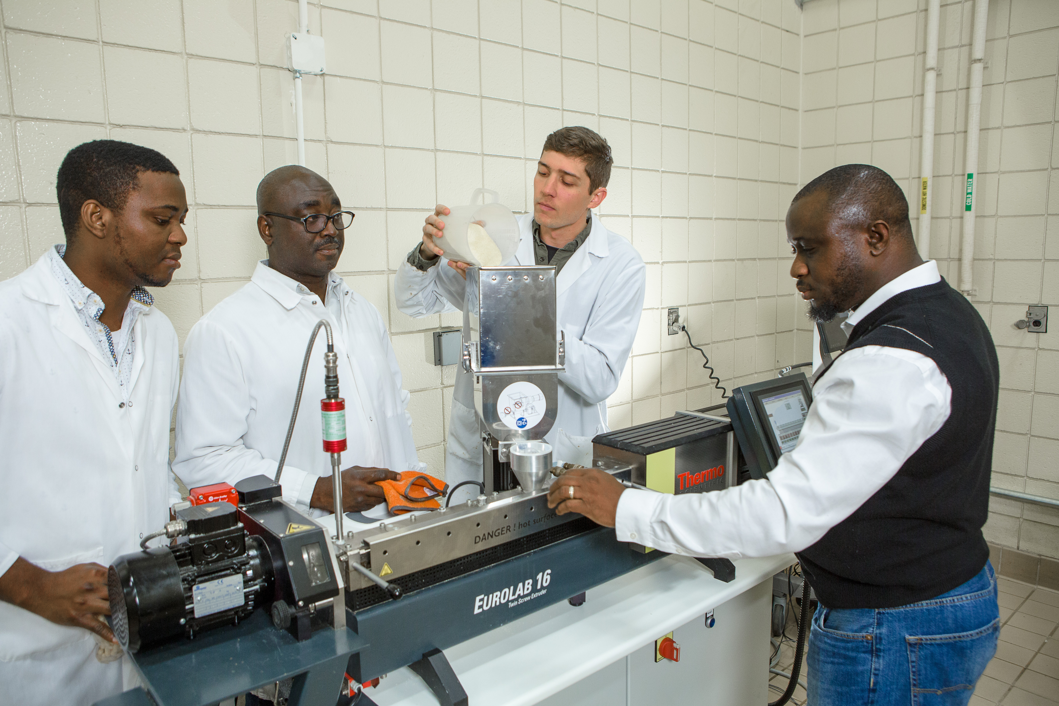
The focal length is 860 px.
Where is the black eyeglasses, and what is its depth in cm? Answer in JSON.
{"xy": [321, 220], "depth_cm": 209.5}
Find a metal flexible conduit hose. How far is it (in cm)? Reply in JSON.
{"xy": [302, 386], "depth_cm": 163.7}
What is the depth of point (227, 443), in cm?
199.1
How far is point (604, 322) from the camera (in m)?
2.462
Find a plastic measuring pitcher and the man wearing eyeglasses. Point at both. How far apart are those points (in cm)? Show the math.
Plastic measuring pitcher: pixel (480, 232), depth ~ 199.4 cm
Man wearing eyeglasses: pixel (274, 356), depth ~ 206.8 cm
Gap across the image ~ 57.4 cm
Depth gap = 206.8 - 199.4 = 7.4 cm
Straight-line distance = sqrt(gap across the image**2 + depth gap**2) = sqrt(57.4**2 + 7.4**2) = 57.9 cm
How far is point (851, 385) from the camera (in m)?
1.526
